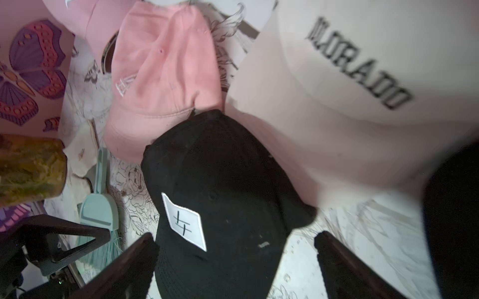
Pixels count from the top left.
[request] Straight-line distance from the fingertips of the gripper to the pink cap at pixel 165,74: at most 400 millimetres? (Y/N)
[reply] Y
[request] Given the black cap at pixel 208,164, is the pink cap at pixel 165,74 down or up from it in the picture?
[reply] up
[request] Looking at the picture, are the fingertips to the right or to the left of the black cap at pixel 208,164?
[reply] right
